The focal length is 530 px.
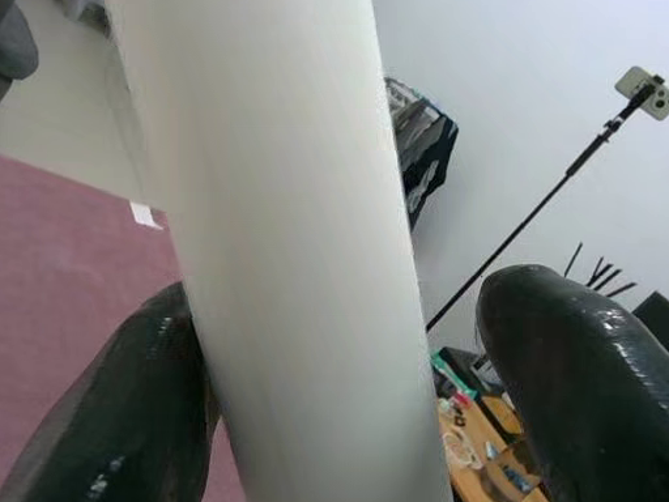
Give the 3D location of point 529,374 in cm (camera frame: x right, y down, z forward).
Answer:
(2.8, 1.8, 7.8)

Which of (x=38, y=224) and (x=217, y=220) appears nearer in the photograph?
(x=217, y=220)

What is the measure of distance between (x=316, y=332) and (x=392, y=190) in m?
0.02

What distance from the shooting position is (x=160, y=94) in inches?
2.48

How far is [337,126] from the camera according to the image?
2.55 inches

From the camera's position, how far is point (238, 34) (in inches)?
2.35

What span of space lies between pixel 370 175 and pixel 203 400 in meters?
0.04

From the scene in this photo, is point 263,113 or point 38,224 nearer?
point 263,113

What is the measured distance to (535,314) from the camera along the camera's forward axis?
0.08 m

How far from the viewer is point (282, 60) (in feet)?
0.20

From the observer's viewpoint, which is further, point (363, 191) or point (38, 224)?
point (38, 224)

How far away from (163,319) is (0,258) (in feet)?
1.43

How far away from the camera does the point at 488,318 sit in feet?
0.30

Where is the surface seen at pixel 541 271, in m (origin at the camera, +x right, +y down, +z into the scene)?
(0.034, 0.003, 0.089)

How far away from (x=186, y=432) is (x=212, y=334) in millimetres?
13

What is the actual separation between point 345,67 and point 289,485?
2.22 inches

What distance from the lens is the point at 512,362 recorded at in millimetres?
82

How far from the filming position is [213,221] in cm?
6.6

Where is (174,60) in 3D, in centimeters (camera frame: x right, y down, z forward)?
(-1.9, -2.2, 6.1)

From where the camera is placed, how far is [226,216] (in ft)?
0.21
